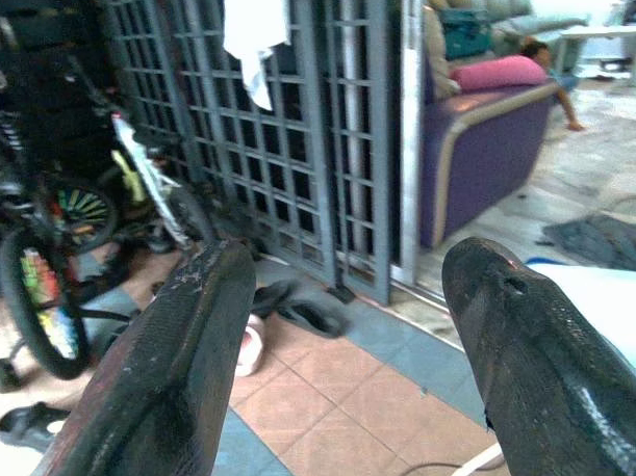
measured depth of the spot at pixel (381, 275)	48.5 in
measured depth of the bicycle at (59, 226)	49.3 in
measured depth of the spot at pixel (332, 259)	51.9 in
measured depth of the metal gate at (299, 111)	47.2 in
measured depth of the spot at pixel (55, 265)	47.2 in
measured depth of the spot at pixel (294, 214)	54.4 in
